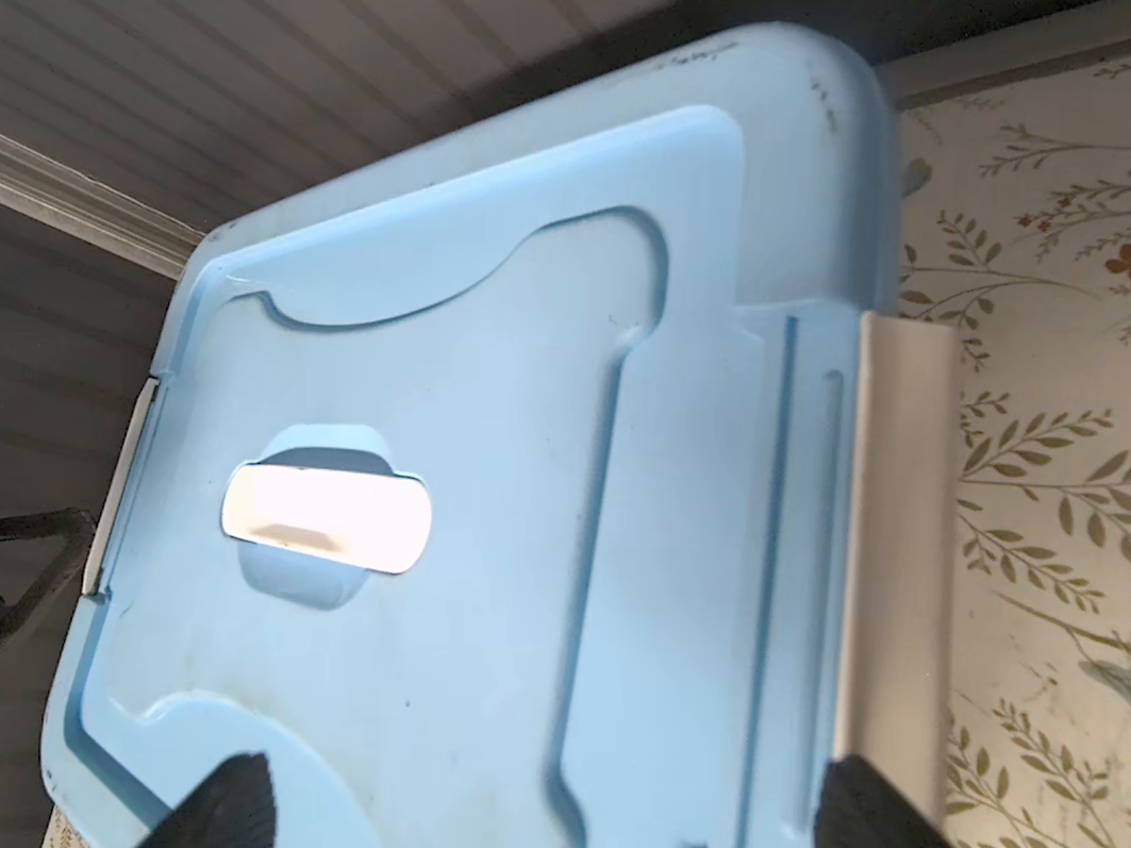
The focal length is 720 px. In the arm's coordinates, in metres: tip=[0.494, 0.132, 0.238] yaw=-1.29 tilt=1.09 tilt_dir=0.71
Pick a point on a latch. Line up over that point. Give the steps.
Latch: at (894, 539)
Where the gripper would land: (697, 788)
Error right in the picture ≈ 0.040 m
Error up in the picture ≈ 0.036 m
Picture right, in the arm's axes = (cos(yaw), sin(yaw)) = (cos(-1.29), sin(-1.29)) = (0.277, -0.961)
Picture up, in the arm's axes = (-sin(yaw), cos(yaw)) = (0.961, 0.277)
Move = error right × picture right + error up × picture up = 0.040 × (0.277, -0.961) + 0.036 × (0.961, 0.277) = (0.046, -0.028) m
New position = tip + move = (0.494, 0.132) + (0.046, -0.028) = (0.540, 0.104) m
Length of the move = √(0.046² + (-0.028)²) = 0.054 m
Already lined up (within 0.02 m)? 0.054 ≥ 0.02, so no
